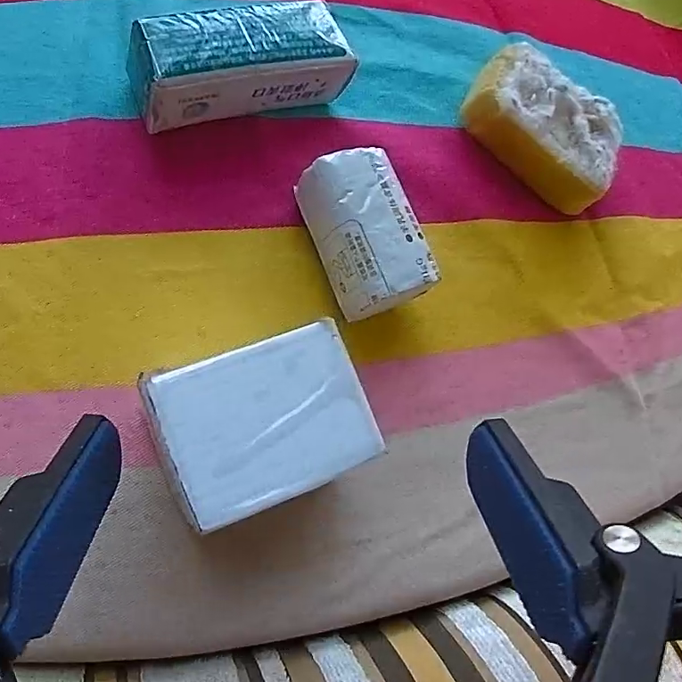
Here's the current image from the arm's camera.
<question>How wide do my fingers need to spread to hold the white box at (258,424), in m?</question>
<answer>0.044m</answer>
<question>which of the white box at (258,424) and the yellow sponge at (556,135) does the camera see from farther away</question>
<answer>the yellow sponge</answer>
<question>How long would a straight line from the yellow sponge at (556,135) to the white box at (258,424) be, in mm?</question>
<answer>154mm</answer>
